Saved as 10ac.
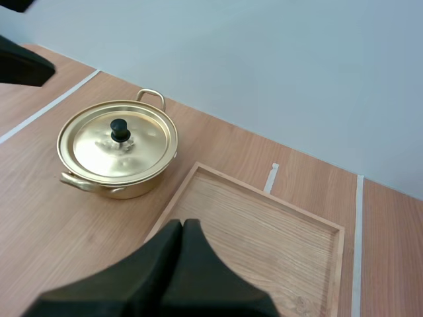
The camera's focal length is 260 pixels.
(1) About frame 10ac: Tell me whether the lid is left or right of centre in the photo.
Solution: left
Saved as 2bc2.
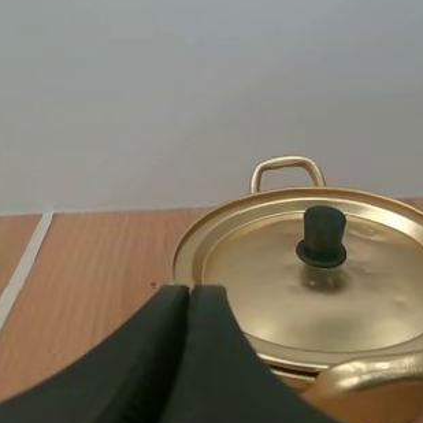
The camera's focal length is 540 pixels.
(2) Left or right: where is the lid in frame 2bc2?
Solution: right
